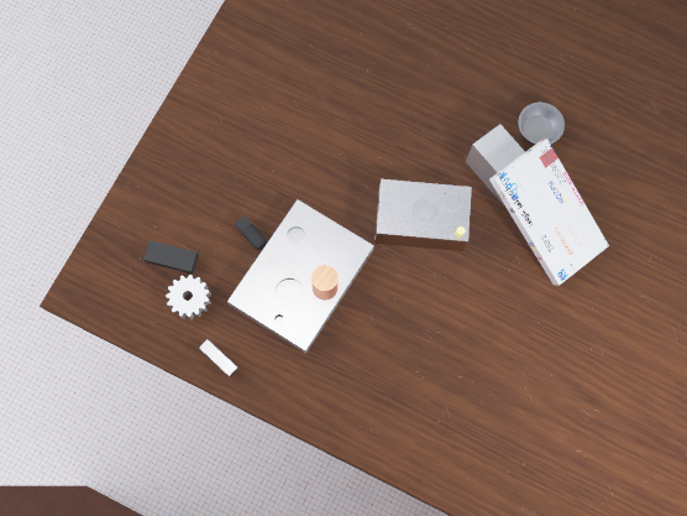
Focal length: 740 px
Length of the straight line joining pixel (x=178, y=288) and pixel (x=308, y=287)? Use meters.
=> 0.18 m
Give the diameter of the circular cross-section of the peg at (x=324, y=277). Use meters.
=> 0.04 m
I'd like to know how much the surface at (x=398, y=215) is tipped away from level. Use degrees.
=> 0 deg
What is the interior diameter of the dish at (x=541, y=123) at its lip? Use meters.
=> 0.06 m
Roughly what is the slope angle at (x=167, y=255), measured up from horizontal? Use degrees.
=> 0 deg
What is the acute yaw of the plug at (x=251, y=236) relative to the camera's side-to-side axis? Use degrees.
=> 49 deg
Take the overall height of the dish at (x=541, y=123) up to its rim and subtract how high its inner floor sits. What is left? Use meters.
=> 0.02 m
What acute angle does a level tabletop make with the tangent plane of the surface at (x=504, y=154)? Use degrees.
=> 0 deg
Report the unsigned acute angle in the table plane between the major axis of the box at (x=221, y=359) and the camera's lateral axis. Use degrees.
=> 43 deg
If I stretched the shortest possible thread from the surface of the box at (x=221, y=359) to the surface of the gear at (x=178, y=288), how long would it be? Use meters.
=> 0.04 m
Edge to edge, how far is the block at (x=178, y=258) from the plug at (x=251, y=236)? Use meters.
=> 0.07 m
